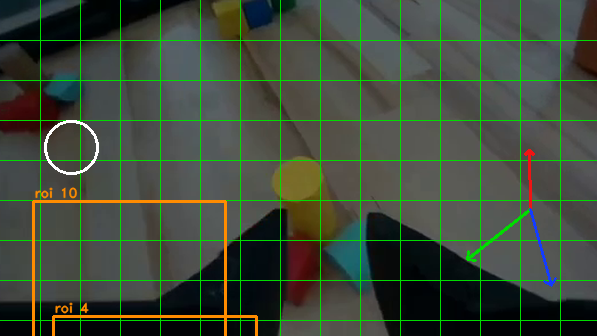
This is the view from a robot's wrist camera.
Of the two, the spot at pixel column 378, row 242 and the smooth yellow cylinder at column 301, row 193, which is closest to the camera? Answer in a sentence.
In the depth comparison of the spot at pixel column 378, row 242 and the smooth yellow cylinder at column 301, row 193, the closer one is the spot at pixel column 378, row 242.
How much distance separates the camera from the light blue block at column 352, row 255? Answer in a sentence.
From where the picture was taken, the light blue block at column 352, row 255 is about 22 centimetres away.
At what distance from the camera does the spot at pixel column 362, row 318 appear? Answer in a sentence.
The z-distance from the camera to the spot at pixel column 362, row 318 is 21 centimetres.
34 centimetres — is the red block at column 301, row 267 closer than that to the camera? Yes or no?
Yes.
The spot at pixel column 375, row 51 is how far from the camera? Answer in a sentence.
Along the camera's viewing axis, the spot at pixel column 375, row 51 is 36 centimetres out.
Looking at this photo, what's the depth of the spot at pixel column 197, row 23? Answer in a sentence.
The distance from the camera to the spot at pixel column 197, row 23 is 47 centimetres.
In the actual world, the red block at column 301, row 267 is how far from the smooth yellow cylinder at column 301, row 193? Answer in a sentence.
The distance of the red block at column 301, row 267 from the smooth yellow cylinder at column 301, row 193 is about 4 centimetres.
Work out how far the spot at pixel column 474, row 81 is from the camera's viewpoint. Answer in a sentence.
From where the picture was taken, the spot at pixel column 474, row 81 is about 31 centimetres away.
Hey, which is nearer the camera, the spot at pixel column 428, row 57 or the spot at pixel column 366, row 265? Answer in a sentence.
Of the spot at pixel column 428, row 57 and the spot at pixel column 366, row 265, the shallower in depth is the spot at pixel column 366, row 265.
